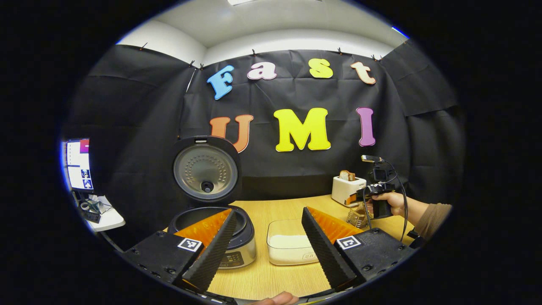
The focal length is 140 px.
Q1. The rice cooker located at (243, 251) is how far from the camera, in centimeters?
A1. 20.2

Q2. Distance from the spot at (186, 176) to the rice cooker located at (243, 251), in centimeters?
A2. 28.5

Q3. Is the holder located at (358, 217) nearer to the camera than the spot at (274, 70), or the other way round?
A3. holder located at (358, 217)

